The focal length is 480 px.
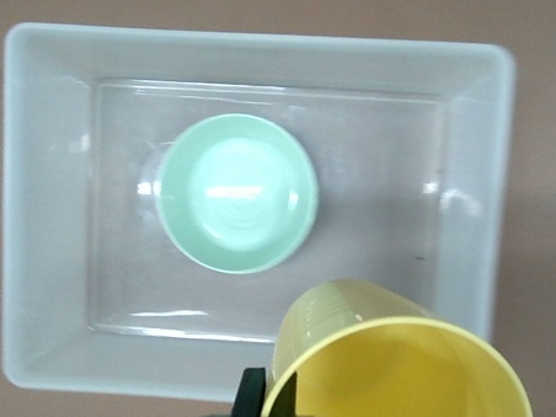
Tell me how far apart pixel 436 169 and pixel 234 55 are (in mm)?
187

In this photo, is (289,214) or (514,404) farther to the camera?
(289,214)

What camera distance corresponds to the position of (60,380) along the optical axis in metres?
0.32

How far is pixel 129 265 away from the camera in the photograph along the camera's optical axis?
417mm

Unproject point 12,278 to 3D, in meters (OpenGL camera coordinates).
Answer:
(-0.177, -0.047, -0.322)

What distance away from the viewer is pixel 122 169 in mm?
415

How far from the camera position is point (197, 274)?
413 mm

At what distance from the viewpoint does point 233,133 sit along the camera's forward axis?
40.3 centimetres

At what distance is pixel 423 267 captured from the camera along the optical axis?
1.309ft

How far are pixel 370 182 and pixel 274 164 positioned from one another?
0.270 ft

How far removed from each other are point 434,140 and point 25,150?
0.31 m

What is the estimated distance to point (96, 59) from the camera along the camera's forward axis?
1.206ft

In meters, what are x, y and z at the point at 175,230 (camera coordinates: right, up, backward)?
(-0.086, -0.019, -0.403)

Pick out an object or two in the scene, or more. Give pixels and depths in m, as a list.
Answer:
- cup (418,409): 0.187 m

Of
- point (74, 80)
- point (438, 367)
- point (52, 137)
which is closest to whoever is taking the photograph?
point (438, 367)

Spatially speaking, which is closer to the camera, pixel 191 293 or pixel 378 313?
pixel 378 313

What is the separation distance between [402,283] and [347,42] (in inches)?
8.03

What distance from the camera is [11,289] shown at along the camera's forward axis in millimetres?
321
